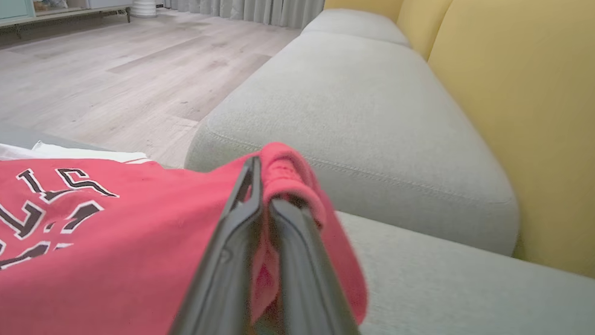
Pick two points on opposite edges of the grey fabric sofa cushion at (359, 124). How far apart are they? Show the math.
Physical size ≈ 51.1 cm
Edges: (235, 90), (497, 163)
Size in pixels = √((497 − 235)² + (163 − 90)²) = 272 px
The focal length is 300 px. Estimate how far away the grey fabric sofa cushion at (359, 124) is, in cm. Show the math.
Depth = focal length × physical size / size in pixels = 300 × 51.1 / 272 = 56.4 cm
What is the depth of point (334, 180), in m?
0.46
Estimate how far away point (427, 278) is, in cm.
25.1
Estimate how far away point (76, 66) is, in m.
1.65
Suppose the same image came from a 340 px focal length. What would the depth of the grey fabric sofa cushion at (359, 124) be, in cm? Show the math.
Depth = focal length × physical size / size in pixels = 340 × 51.1 / 272 = 63.9 cm
